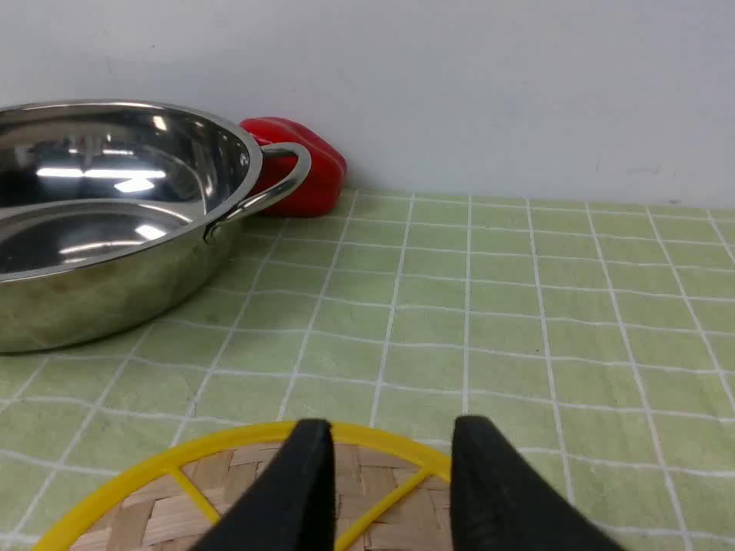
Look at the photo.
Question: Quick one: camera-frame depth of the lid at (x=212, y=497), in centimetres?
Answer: About 27 centimetres from the camera.

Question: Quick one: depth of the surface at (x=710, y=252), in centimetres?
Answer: About 47 centimetres from the camera.

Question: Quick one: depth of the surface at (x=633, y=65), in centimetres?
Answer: About 48 centimetres from the camera.

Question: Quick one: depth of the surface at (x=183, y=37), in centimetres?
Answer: About 50 centimetres from the camera.

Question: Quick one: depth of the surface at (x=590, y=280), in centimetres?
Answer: About 44 centimetres from the camera.

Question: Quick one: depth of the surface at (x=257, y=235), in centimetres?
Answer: About 49 centimetres from the camera.

